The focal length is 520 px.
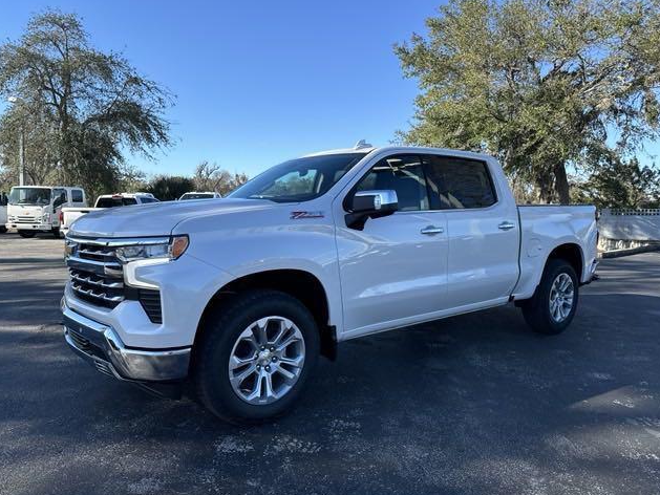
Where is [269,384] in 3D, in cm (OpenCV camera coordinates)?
(-40, 91, 347)

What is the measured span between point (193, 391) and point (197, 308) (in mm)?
558

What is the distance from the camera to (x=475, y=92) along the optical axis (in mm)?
19647

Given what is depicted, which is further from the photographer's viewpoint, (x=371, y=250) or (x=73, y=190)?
(x=73, y=190)

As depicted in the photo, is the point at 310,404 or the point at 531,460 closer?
the point at 531,460

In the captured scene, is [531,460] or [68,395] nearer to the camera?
[531,460]

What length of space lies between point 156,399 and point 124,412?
26 cm

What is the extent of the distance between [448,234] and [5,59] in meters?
30.1

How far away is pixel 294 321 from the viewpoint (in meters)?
3.53

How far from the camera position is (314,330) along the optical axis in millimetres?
3630

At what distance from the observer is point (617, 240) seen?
2238cm

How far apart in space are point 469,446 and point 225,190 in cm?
6063

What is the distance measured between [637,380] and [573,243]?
6.04ft

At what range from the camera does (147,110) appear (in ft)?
99.0

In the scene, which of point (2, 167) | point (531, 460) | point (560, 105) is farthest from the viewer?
point (2, 167)

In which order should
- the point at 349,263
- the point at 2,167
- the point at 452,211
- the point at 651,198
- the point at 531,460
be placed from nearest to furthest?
the point at 531,460 < the point at 349,263 < the point at 452,211 < the point at 651,198 < the point at 2,167

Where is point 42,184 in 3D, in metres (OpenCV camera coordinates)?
(-17.30, -3.82, 31.60)

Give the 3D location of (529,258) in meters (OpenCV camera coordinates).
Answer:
(2.02, 0.11, 5.32)

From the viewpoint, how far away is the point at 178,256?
3.08 metres

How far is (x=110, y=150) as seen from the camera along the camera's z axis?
29.4 m

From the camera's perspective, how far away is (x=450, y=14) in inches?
851

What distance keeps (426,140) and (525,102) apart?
14.4 feet

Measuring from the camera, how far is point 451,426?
3514mm
